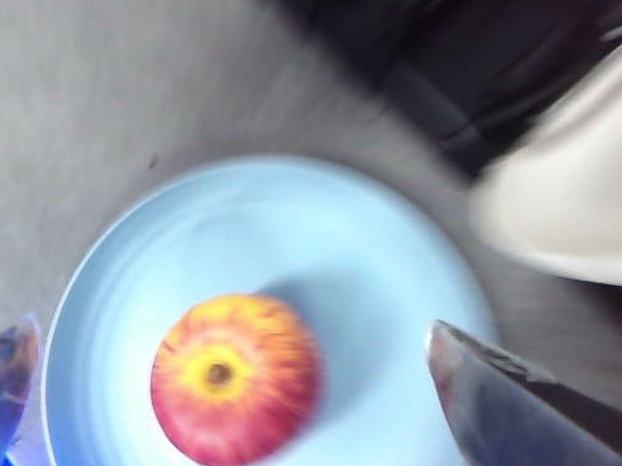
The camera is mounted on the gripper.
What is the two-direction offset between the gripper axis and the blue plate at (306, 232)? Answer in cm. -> The gripper should go 3.5 cm right and 3.1 cm down.
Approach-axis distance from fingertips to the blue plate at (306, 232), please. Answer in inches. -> Approximately 5.7 in.
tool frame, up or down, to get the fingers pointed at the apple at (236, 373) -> For pointing at the apple at (236, 373), the required vertical shift in gripper coordinates is down.
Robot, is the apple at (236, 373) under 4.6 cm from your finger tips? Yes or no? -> No
